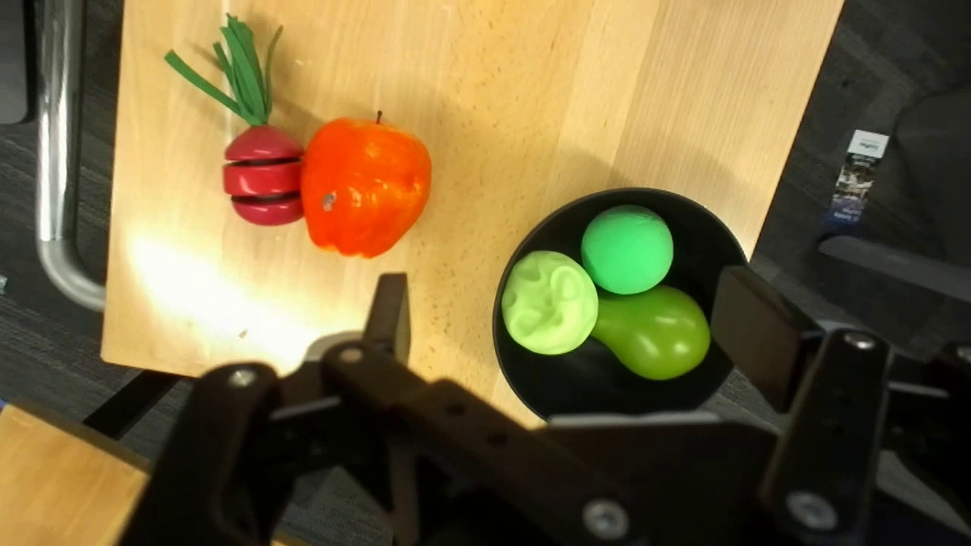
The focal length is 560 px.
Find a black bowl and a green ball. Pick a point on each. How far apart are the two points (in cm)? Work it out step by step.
Black bowl: pixel (607, 394), depth ≈ 41.3 cm
Green ball: pixel (628, 248), depth ≈ 33.5 cm
Offset in the image plane ≈ 10.5 cm
Depth offset = 41.3 - 33.5 = 7.8 cm
Straight-line distance = √(offset in the image plane² + depth offset²) = √(10.5² + 7.8²) = 13.1 cm
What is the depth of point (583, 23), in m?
0.38
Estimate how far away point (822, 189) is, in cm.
125.5
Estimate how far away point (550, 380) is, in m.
0.40
